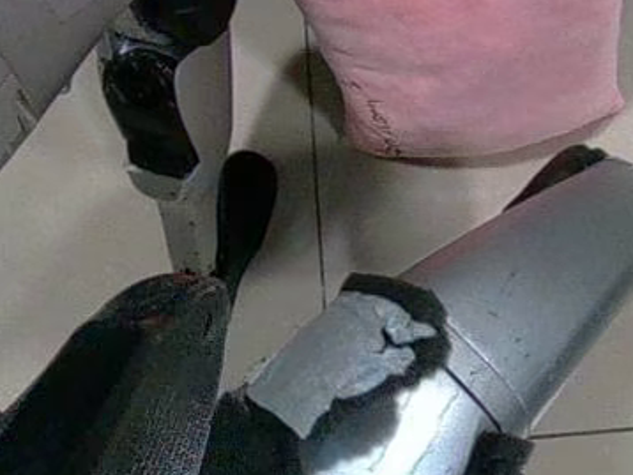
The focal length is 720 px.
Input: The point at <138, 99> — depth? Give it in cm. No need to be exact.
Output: 53 centimetres
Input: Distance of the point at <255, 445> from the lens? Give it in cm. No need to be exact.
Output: 20 centimetres
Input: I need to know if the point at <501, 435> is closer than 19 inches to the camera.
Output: yes
